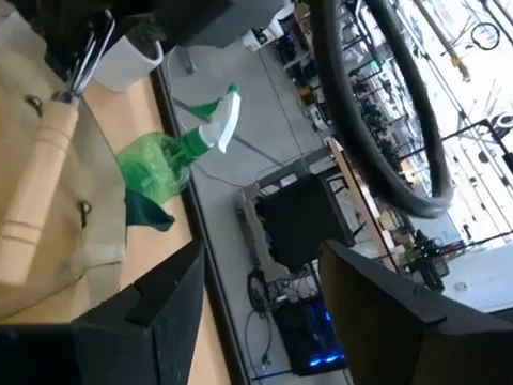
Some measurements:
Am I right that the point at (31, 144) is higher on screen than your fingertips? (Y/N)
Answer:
Y
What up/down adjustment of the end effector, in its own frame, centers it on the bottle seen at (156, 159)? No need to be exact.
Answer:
5 centimetres down
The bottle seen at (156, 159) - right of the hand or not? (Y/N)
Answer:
N
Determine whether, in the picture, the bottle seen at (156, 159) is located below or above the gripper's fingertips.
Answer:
Above
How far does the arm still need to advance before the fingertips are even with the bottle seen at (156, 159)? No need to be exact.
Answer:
Around 31 centimetres
